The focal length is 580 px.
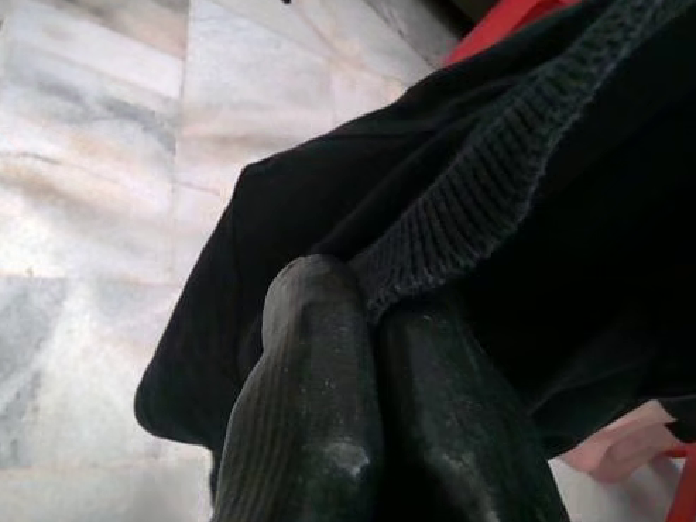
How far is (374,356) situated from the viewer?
0.066 meters

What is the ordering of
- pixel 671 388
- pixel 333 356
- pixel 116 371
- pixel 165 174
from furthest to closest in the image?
pixel 165 174 > pixel 116 371 > pixel 671 388 > pixel 333 356

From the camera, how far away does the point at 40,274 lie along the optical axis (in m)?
0.745

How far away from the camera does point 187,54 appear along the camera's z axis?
107.3 cm

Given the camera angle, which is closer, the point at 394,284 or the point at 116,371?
the point at 394,284

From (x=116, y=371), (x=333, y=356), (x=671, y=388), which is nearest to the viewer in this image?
(x=333, y=356)

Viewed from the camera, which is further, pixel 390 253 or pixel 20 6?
pixel 20 6

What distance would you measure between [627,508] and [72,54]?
1.248 meters

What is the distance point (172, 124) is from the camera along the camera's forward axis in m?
0.971

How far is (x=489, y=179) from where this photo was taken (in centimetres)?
6.4

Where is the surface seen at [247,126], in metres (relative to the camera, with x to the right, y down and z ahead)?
(-0.187, -0.253, 1.053)

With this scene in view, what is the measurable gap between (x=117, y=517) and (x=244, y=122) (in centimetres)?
69.0

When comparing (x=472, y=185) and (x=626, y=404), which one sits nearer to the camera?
(x=472, y=185)

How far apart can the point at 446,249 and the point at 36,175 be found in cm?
88.5

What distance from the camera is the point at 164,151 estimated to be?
93.7cm

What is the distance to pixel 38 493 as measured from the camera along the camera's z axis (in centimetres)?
63.4

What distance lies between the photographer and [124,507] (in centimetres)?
66.9

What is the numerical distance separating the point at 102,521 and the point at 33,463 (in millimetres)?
104

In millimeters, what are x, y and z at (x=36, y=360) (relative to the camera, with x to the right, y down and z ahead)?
(-389, 124, 694)

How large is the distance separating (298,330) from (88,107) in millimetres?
978

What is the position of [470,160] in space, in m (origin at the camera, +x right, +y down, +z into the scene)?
(0.014, -0.011, 0.064)

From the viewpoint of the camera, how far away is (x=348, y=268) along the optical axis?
76 millimetres
